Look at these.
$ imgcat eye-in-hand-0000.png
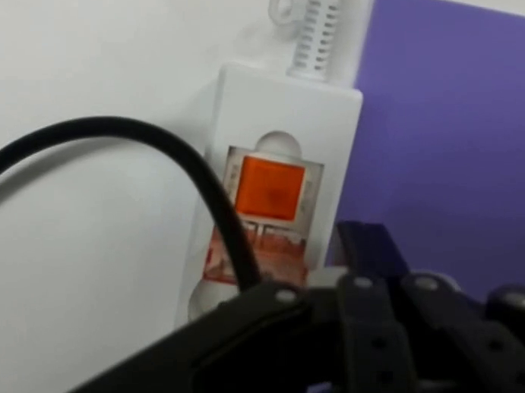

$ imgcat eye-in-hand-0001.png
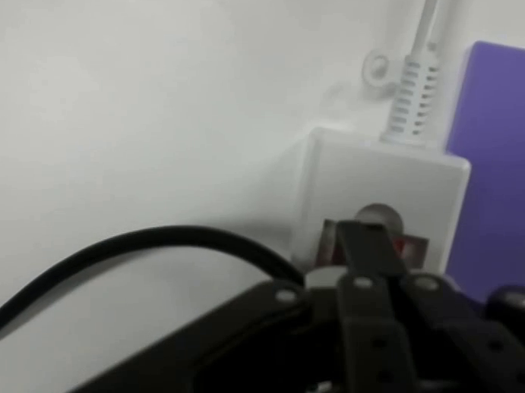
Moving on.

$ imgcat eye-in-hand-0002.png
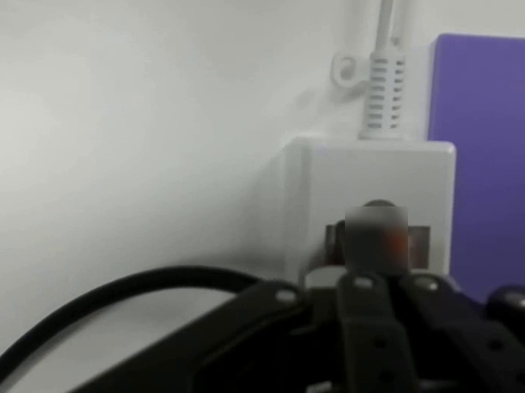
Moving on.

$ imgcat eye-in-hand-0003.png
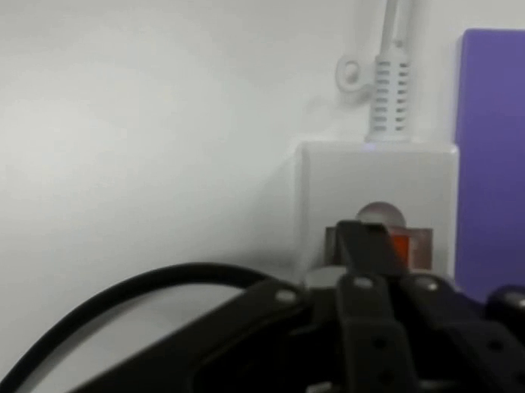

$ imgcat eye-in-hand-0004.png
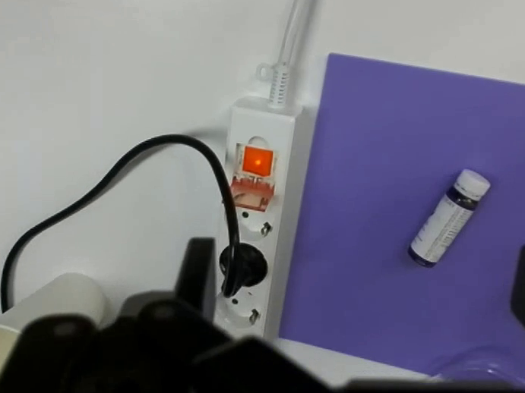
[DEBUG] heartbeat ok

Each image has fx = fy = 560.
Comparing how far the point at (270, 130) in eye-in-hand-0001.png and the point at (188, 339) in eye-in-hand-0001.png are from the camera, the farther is the point at (270, 130) in eye-in-hand-0001.png.
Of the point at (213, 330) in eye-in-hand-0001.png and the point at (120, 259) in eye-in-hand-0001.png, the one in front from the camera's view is the point at (213, 330) in eye-in-hand-0001.png.
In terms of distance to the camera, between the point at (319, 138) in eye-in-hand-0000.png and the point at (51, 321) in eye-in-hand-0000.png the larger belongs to the point at (51, 321) in eye-in-hand-0000.png.
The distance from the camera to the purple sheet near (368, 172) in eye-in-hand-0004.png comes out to 436 mm.
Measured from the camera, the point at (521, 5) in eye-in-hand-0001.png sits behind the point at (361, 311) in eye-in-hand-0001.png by 80 mm.
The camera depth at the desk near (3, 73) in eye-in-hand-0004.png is 468 mm.
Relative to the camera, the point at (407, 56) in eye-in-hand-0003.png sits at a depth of 201 mm.
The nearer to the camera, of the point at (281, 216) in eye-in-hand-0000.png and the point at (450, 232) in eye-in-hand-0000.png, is the point at (281, 216) in eye-in-hand-0000.png.
